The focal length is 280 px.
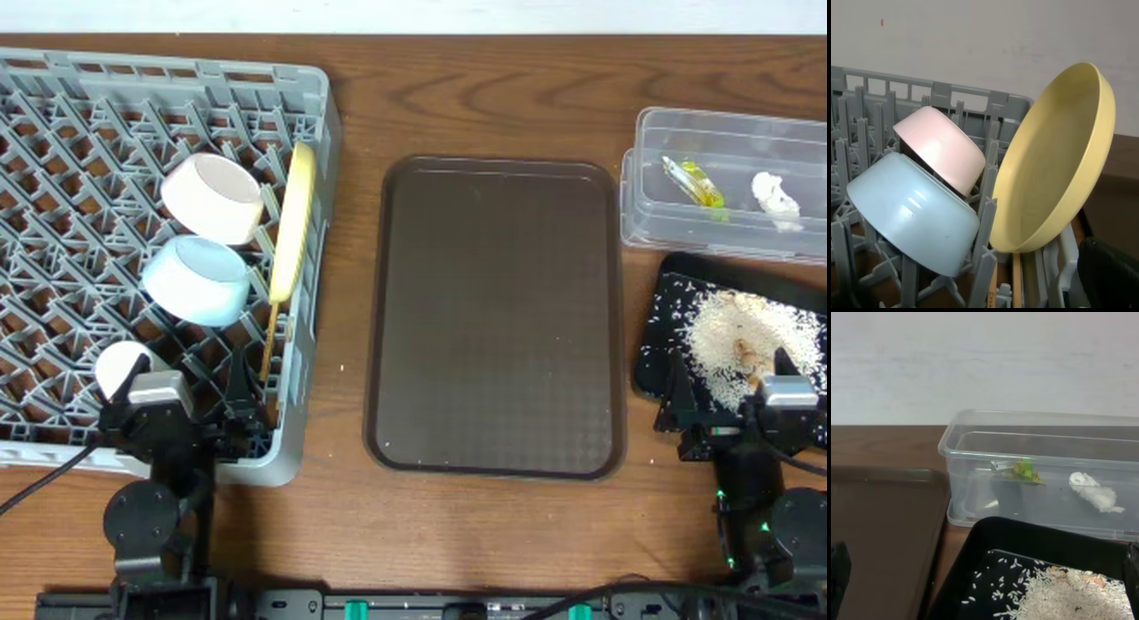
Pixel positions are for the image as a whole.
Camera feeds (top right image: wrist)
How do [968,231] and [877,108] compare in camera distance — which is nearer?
[968,231]

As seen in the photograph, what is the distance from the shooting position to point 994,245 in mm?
260

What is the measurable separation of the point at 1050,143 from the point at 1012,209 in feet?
0.283

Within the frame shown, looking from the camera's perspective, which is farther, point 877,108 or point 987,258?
point 877,108

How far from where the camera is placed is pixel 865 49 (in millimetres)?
546

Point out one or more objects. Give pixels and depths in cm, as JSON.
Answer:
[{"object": "pale yellow plate", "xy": [1053, 171], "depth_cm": 29.4}, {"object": "light blue bowl", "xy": [915, 210], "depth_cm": 18.4}]

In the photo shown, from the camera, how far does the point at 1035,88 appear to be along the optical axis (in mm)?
601

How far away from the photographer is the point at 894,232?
176mm

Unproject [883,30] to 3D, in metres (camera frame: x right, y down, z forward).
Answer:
(-0.202, -0.247, 0.530)

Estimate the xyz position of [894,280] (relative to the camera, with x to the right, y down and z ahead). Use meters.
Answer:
(-0.082, 0.114, 0.241)

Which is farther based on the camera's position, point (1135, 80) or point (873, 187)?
point (1135, 80)

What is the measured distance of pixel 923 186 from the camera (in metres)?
0.193

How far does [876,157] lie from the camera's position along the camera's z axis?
1.273 ft

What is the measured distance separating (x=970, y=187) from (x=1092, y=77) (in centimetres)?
16.2

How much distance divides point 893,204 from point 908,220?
15mm

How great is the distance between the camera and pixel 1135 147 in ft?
1.993

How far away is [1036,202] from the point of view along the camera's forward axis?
28.8 centimetres

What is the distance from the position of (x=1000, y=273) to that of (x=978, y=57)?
16.78 inches
